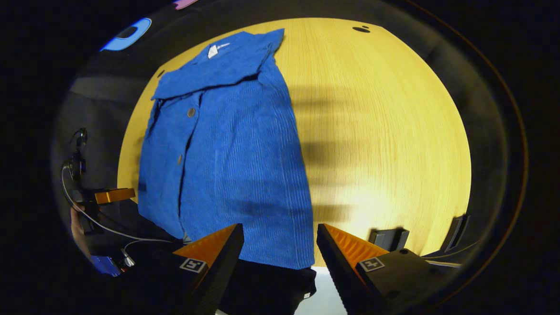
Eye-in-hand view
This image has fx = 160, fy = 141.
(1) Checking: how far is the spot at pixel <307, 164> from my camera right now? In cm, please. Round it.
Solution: approximately 19 cm
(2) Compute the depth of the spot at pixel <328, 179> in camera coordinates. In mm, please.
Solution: approximately 177 mm
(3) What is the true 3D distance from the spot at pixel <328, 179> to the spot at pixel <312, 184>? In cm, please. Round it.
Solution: approximately 2 cm
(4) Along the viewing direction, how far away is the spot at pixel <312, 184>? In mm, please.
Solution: approximately 180 mm
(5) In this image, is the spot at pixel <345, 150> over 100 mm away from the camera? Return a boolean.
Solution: true
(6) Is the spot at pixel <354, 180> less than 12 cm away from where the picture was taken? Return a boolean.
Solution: false
